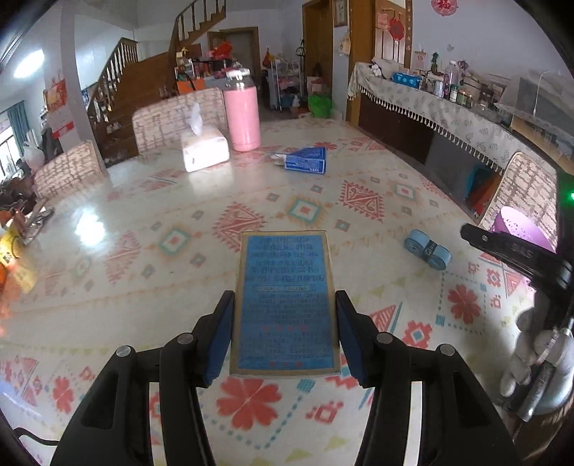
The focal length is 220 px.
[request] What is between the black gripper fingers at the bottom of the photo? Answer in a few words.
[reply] A blue-grey panel with a tan rim
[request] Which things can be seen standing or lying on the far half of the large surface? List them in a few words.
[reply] Pink bottle, white box, dark blue box, light blue roll
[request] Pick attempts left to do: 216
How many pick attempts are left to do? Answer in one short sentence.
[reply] There are 216 pick attempts left to do.
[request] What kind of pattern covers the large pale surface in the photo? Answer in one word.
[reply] Floral
[request] Please identify which of the light blue roll located at (427, 249) and the dark blue carton located at (305, 163) is nearest the camera. Format: JSON
[reply] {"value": "light blue roll"}
[request] From this vantage point, how far off is the spot located at (449, 107) (millimetres)? Format: JSON
[reply] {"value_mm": 737}
